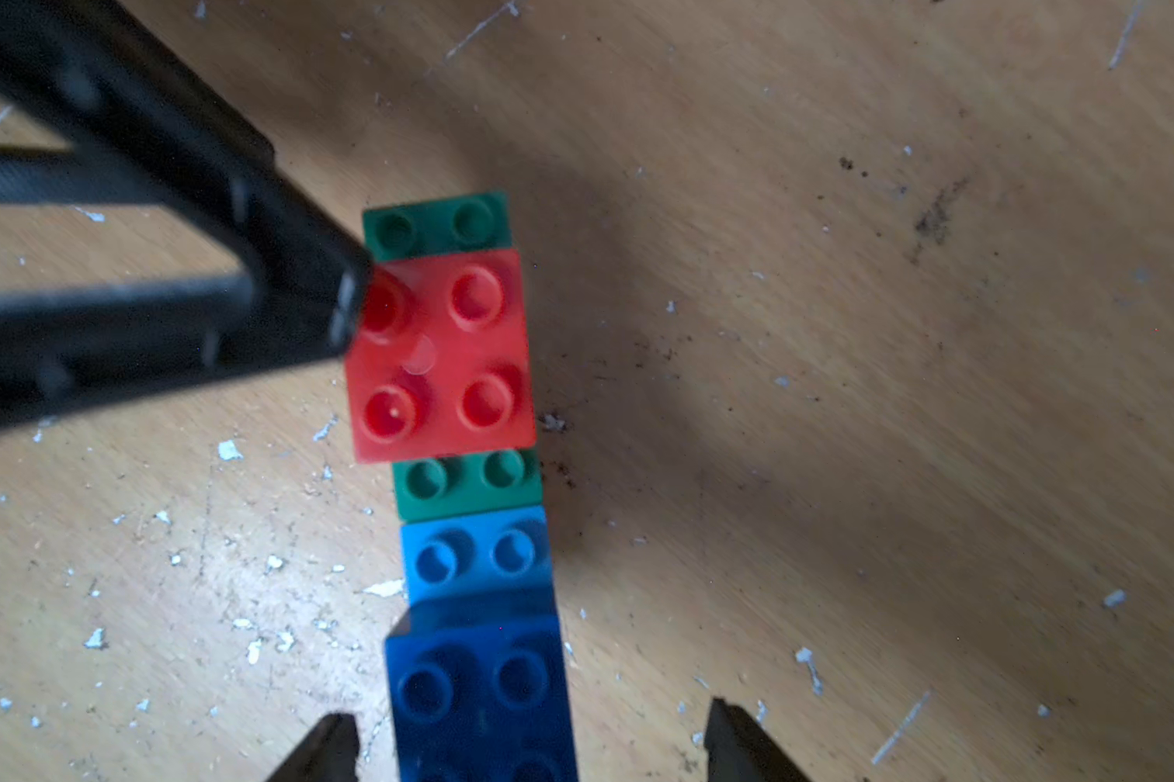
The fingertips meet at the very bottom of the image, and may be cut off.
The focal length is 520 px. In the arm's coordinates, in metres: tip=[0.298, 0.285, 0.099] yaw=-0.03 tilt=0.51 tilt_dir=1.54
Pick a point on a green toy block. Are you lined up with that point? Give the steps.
Green toy block: pixel (450, 486)
Spot straight below the gripper: (518, 738)
Gap right in the image ~ -0.014 m
Gap up in the image ~ 0.043 m
Image right, in the arm's axes = (cos(yaw), sin(yaw)) = (cos(-0.03), sin(-0.03)) = (1.000, -0.030)
Image up, in the arm's axes = (-sin(yaw), cos(yaw)) = (0.030, 1.000)
Move = gap right * image right + gap up * image up = -0.014 * (1.000, -0.030) + 0.043 * (0.030, 1.000) = (-0.013, 0.043) m
Goal = tip + move = (0.298, 0.285) + (-0.013, 0.043) = (0.285, 0.328) m
Length of the move = sqrt((-0.013)**2 + 0.043**2) = 0.045 m
Lined up (within 0.02 m)? 0.045 >= 0.02, so no
